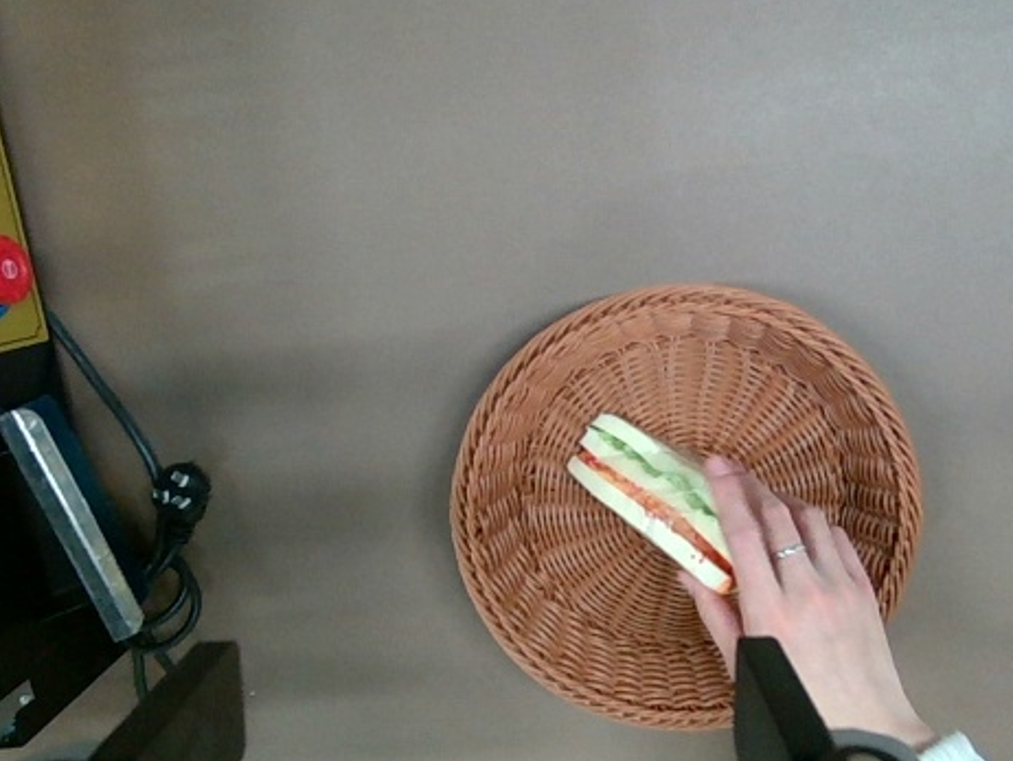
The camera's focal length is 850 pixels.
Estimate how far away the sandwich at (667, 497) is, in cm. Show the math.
Actual span ≈ 11.4 cm
Opposite edges: (586, 432), (725, 543)
Span in the image = √((725 - 586)² + (543 - 432)²) = 178 px
Distance from the camera = focal length · actual span / span in the image = 850 · 11.4 / 178 = 54.4 cm
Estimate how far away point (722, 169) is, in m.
0.544
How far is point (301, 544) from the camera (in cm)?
60.3
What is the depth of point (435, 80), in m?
0.538
